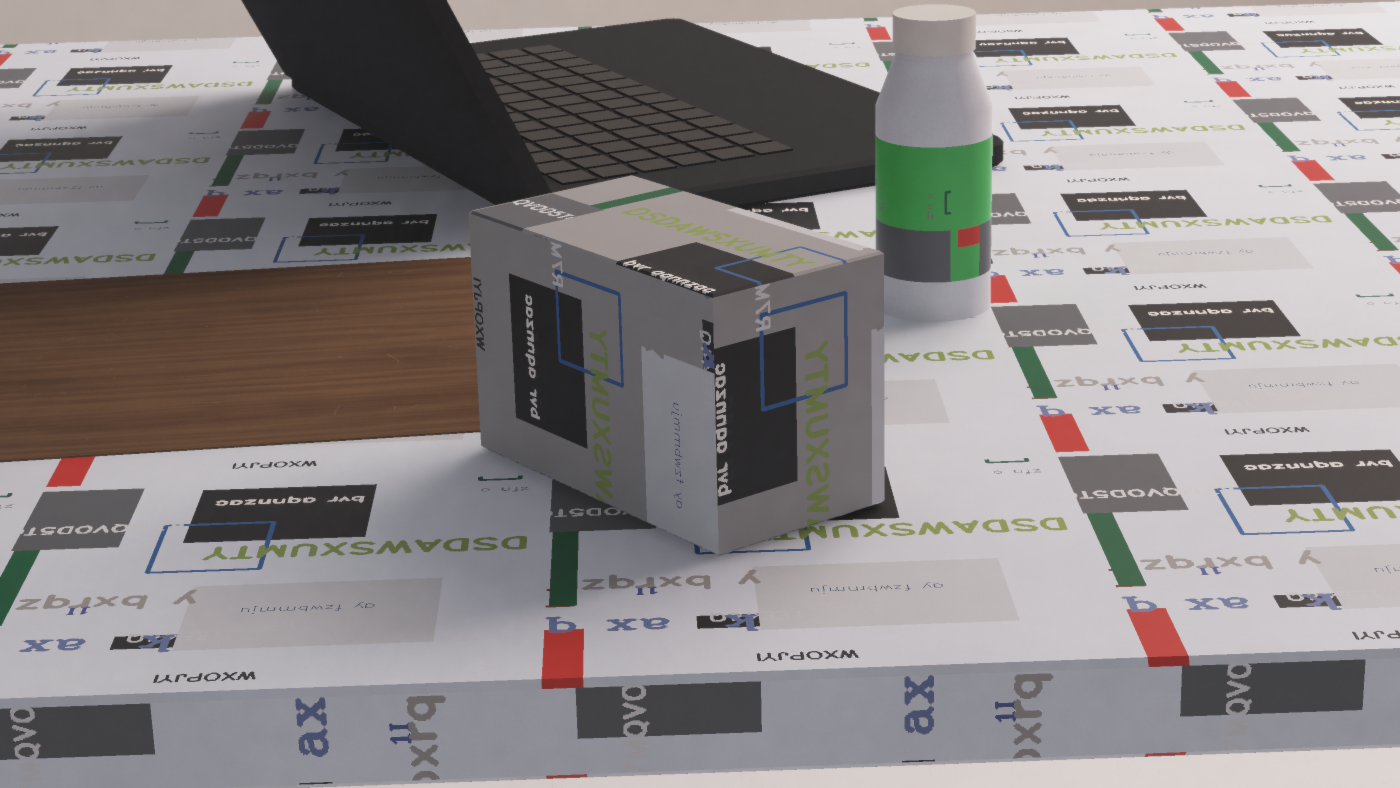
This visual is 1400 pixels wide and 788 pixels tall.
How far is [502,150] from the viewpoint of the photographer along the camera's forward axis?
1.101m

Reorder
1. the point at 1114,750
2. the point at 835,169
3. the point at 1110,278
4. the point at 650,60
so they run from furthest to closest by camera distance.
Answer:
the point at 650,60
the point at 835,169
the point at 1110,278
the point at 1114,750

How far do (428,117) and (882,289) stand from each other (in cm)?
42.1

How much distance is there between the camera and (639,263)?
31.27 inches

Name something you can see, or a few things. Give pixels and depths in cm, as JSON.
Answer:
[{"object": "box", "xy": [681, 358], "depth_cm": 78.1}, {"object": "laptop", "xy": [579, 102], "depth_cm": 129.0}]

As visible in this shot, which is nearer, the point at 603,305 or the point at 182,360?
the point at 603,305

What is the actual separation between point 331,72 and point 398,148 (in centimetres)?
6.1

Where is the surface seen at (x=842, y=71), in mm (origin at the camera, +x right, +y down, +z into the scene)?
(73, -166, 1400)

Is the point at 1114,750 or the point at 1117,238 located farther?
the point at 1117,238

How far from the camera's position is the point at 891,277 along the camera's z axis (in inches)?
39.36

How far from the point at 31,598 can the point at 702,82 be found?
62.3cm

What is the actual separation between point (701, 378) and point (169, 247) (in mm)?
409

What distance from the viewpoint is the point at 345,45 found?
4.034ft

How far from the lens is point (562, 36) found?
4.731ft

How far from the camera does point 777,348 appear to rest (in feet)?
2.569

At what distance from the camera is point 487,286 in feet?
2.807

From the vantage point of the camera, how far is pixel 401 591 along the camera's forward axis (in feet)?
2.535

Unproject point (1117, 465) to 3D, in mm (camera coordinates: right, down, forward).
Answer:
(131, 22, 853)
